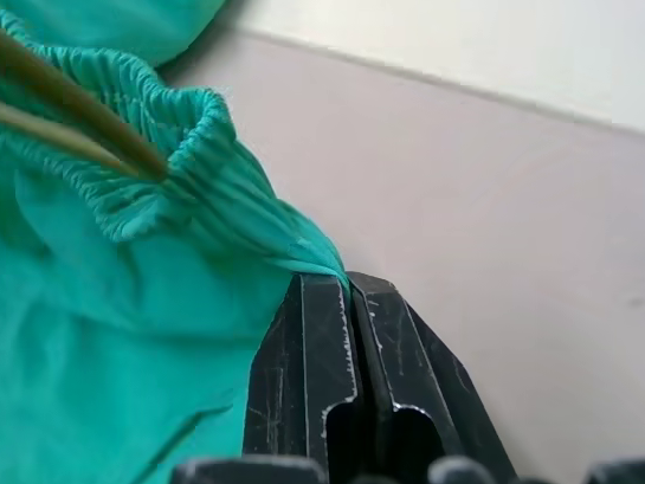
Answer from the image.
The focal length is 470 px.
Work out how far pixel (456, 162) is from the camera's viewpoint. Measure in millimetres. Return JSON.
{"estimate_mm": 198}
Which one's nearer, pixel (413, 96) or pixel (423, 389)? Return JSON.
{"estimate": "pixel (423, 389)"}
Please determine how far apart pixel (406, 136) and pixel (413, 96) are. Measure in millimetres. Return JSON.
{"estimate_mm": 26}
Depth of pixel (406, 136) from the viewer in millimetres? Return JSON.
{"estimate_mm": 210}
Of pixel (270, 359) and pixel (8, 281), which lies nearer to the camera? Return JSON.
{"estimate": "pixel (270, 359)"}
